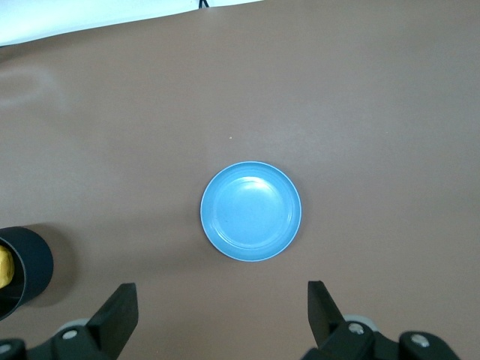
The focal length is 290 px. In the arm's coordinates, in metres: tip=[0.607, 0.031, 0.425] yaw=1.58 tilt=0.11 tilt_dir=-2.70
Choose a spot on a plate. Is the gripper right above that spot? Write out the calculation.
Plate: pixel (250, 206)
Going straight down, the gripper lands at: (244, 207)
Error right in the picture ≈ 0.013 m
Error up in the picture ≈ 0.001 m
Picture right, in the arm's axes = (cos(yaw), sin(yaw)) = (cos(1.58), sin(1.58)) = (-0.009, 1.000)
Picture up, in the arm's axes = (-sin(yaw), cos(yaw)) = (-1.000, -0.009)
Move = error right × picture right + error up × picture up = 0.013 × (-0.009, 1.000) + 0.001 × (-1.000, -0.009) = (-0.001, 0.013) m
Target = tip + move = (0.607, 0.031) + (-0.001, 0.013) = (0.606, 0.044) m
Distance to move = √((-0.001)² + 0.013²) = 0.013 m
Lined up (within 0.02 m)? 0.013 < 0.02, so yes
